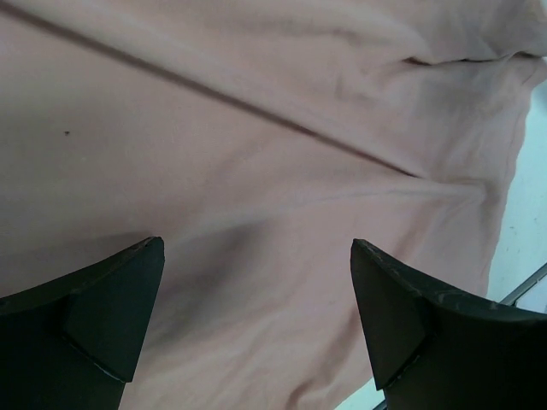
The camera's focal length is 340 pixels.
Could you figure out which of the spot at pixel (502, 58) and the spot at pixel (219, 155) is farther away? The spot at pixel (502, 58)
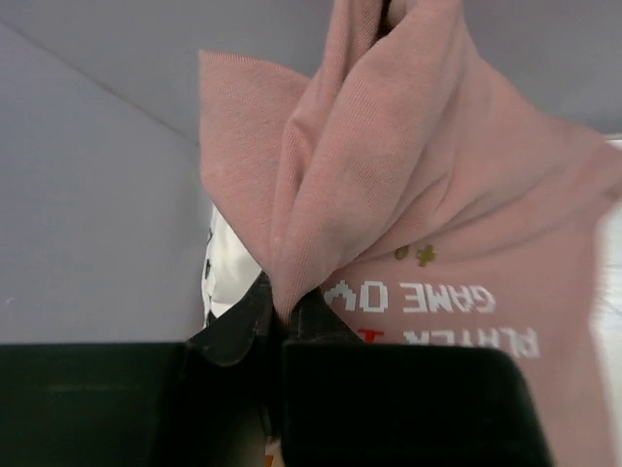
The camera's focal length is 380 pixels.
Could you figure out which of the spot at pixel (190, 266) and the spot at pixel (264, 120) is farther away? The spot at pixel (190, 266)
